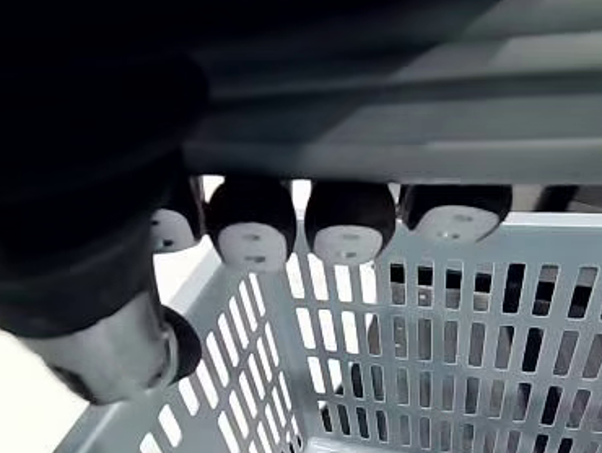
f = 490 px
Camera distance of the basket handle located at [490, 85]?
Roughly 68 millimeters.

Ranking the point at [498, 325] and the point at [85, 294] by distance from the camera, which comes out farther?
The point at [498, 325].

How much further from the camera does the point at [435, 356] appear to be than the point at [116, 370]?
Roughly 213 millimeters.

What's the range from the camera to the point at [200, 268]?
Roughly 247 millimeters.

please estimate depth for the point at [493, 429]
Roughly 317 millimeters.

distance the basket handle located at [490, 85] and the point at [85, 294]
Roughly 61 millimeters.

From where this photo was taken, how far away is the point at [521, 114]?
Roughly 70 millimeters.

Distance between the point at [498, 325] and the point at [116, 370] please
Roughly 243 millimeters.

